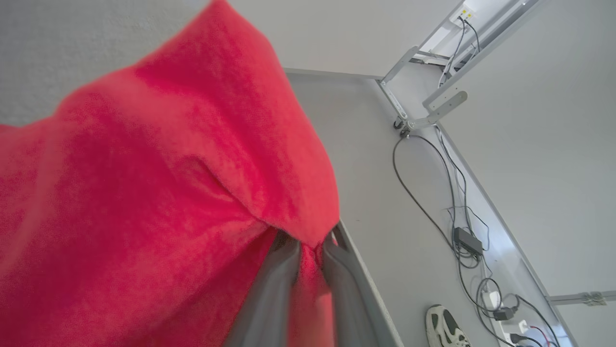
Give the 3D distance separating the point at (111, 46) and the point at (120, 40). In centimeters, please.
1.4 cm
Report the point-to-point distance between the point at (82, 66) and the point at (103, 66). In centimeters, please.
1.4 cm
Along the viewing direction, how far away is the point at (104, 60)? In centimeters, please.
18.6 cm
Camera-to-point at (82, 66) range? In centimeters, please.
17.3 cm
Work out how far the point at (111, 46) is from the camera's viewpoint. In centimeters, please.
19.6 cm
